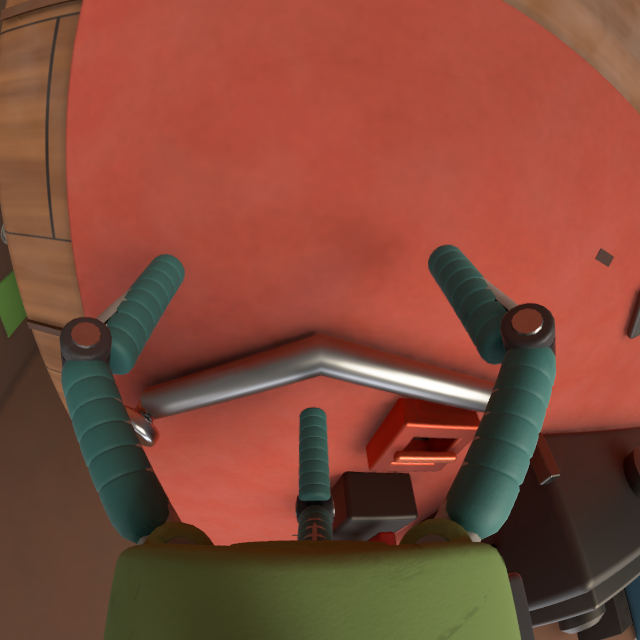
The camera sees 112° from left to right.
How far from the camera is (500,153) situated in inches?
4.58

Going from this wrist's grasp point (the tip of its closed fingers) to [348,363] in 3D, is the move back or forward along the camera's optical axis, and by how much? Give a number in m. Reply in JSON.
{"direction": "forward", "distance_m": 0.033}

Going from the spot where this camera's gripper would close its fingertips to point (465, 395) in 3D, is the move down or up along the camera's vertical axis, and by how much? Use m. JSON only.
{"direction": "down", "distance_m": 0.044}

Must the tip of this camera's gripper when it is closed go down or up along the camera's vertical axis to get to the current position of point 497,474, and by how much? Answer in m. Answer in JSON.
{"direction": "down", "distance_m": 0.026}

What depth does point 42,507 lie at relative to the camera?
64.9 cm

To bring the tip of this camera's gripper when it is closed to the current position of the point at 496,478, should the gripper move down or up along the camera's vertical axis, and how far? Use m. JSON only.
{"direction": "down", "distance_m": 0.027}

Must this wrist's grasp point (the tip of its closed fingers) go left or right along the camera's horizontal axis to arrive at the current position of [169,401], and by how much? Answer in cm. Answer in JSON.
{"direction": "left", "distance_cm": 8.6}

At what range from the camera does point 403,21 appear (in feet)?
0.277

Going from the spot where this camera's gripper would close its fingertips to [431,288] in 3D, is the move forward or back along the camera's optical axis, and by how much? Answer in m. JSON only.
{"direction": "forward", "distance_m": 0.030}

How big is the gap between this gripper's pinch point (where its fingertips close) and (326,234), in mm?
42

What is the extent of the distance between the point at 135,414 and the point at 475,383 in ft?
0.689

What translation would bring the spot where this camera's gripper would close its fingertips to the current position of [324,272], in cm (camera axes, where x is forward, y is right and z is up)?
(2.3, 0.7, 2.4)

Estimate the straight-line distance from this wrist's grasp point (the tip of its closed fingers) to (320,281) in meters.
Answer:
0.033

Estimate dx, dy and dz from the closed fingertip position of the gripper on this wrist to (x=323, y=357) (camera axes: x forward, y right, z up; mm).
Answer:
(30, 6, -16)

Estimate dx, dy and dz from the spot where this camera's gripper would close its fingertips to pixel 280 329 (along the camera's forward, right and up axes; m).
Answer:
(0.043, -0.016, -0.003)

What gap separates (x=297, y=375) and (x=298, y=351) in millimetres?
12

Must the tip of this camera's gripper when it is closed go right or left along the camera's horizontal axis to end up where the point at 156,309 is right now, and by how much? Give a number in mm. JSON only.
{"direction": "left", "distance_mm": 44}

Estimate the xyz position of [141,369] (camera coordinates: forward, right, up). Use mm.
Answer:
(190, -116, -32)

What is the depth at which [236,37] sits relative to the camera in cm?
8.7

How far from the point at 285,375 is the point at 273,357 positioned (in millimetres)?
11
